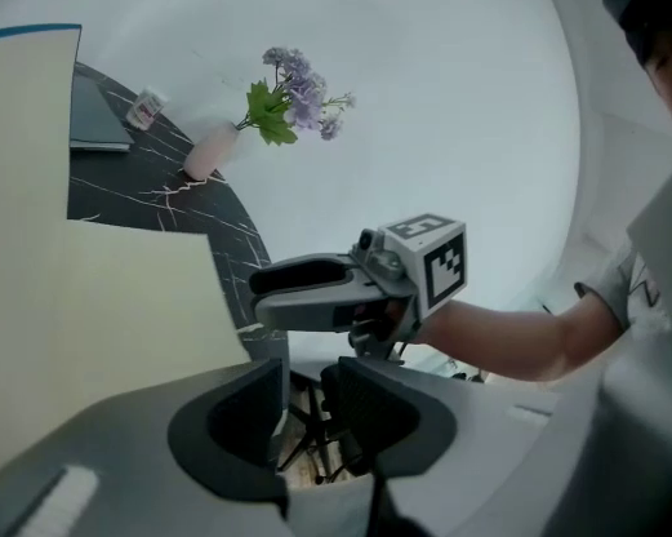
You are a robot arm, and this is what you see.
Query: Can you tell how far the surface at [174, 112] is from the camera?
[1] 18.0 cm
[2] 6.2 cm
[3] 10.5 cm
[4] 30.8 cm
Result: 4
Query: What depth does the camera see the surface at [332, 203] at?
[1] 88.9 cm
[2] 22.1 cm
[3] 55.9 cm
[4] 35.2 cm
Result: 3
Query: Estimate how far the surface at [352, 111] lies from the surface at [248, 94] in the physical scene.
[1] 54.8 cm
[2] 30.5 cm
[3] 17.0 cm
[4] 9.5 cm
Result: 2
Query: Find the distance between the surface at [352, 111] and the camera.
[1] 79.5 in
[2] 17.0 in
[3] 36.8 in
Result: 2
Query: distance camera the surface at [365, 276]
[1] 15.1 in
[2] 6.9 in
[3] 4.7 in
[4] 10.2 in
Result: 2
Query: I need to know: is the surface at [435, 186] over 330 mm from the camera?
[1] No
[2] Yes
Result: 2
